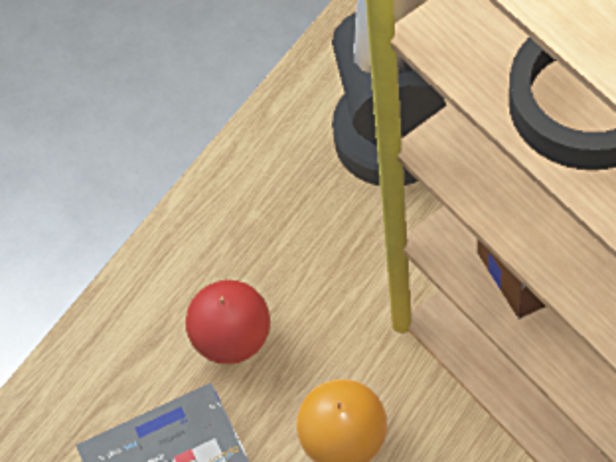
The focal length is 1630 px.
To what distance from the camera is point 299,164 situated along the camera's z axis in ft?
4.983

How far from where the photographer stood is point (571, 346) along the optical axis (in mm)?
1243

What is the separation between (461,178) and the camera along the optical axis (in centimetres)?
116.3

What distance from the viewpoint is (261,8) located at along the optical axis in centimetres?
245.6

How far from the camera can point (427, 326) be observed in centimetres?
141.7

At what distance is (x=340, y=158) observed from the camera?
1.507 metres

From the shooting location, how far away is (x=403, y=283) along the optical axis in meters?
1.346

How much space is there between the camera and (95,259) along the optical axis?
2.262m
